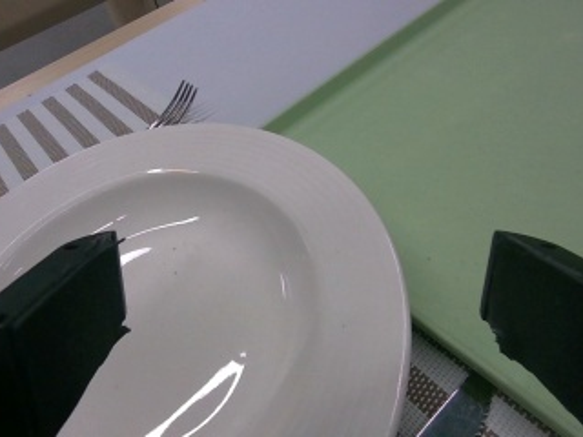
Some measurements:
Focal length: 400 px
Which one's further back, point (445, 244) or the pale green plastic tray at (523, 137)?
The pale green plastic tray at (523, 137).
need distance the pale green plastic tray at (523, 137) to point (11, 397)
About 25.8 cm.
Give the 3D distance separating point (445, 244) and point (62, 86).
About 35.1 cm.
Point (11, 397) and point (272, 111): which is further from the camera?
Point (272, 111).
Please estimate how far point (301, 173) lies from point (203, 246).
About 6.2 cm.
Between point (88, 90) and point (301, 173), which is at greater depth?
Point (88, 90).
More than 50 cm between the camera and point (62, 86)?
Nope.
Say the depth of point (203, 246).
About 19.9 cm.
